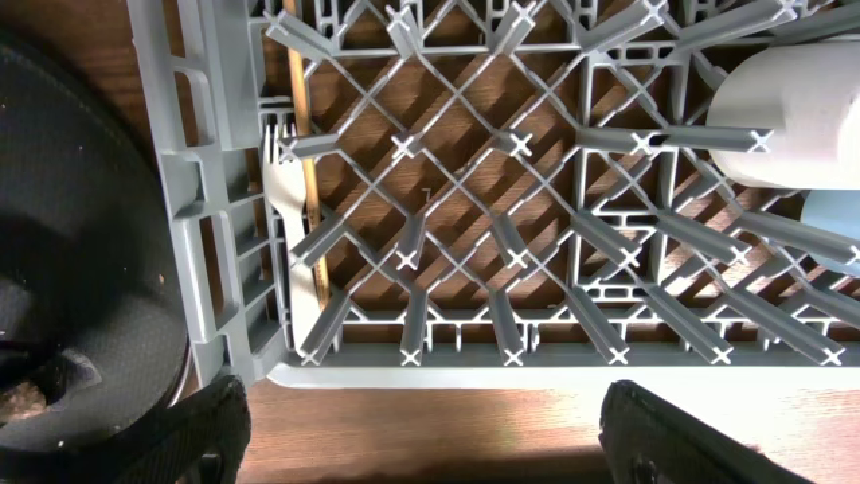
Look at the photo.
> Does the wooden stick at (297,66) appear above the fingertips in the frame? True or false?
True.
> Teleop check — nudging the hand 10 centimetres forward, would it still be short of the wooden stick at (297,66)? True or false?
True
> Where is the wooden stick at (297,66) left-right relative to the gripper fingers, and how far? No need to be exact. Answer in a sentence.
In the left-right direction, the wooden stick at (297,66) is displaced from the claw by 8 centimetres to the left.
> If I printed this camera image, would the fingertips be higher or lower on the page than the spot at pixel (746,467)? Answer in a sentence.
The fingertips are higher in the camera image.
